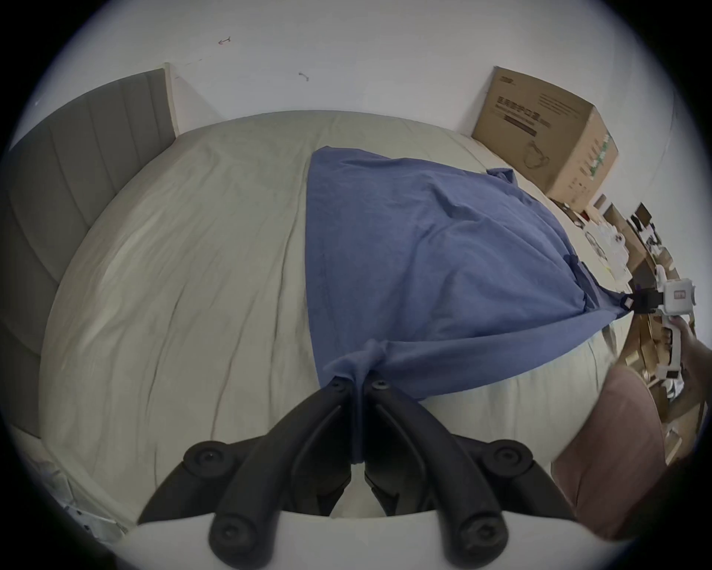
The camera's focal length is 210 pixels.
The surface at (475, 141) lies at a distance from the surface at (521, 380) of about 1.188 meters.
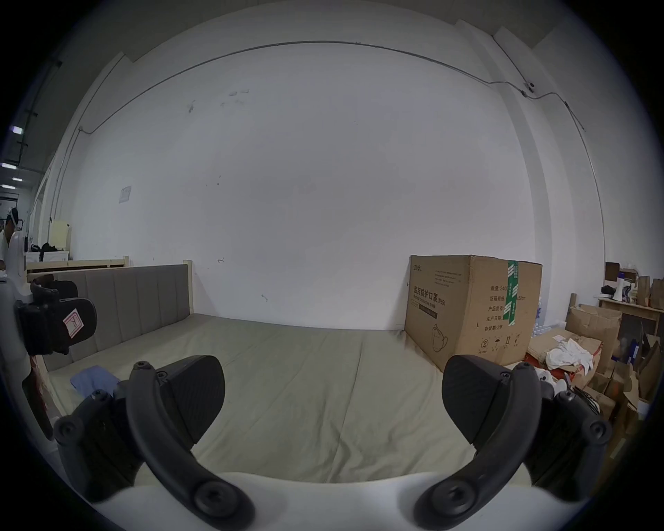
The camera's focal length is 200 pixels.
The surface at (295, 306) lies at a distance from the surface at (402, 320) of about 0.702 meters.
